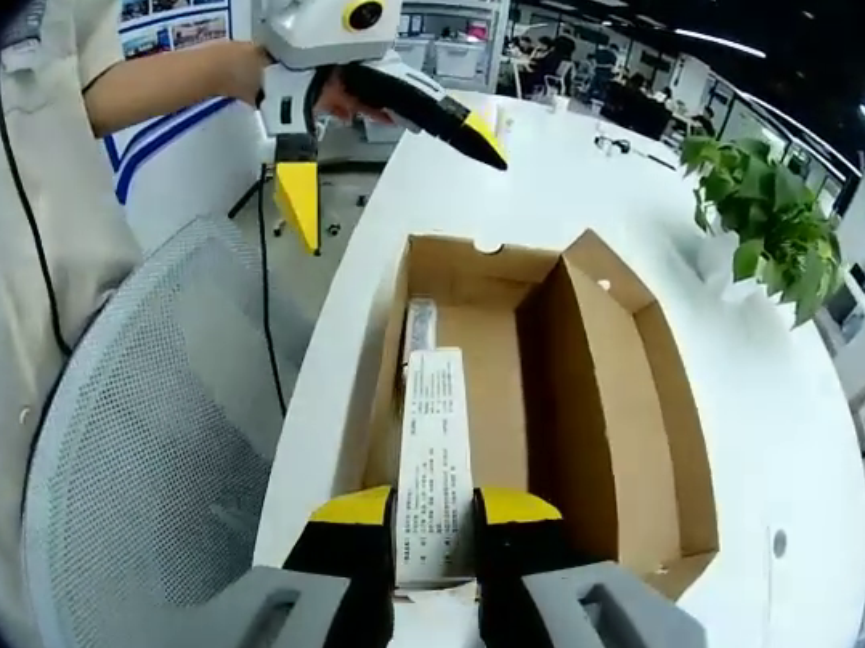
Operator: Can you estimate how wide the long white printed tube actually is?
A) 2.7cm B) 1.6cm
Robot: A
Operator: Can you tell how far the long white printed tube is from the camera?
A) 12.5cm B) 8.0cm
Robot: A
Operator: how far between the long white printed tube near column 434, row 457 and the open brown cardboard box near column 625, row 425
A) 42.3cm B) 27.1cm C) 17.4cm
Robot: C
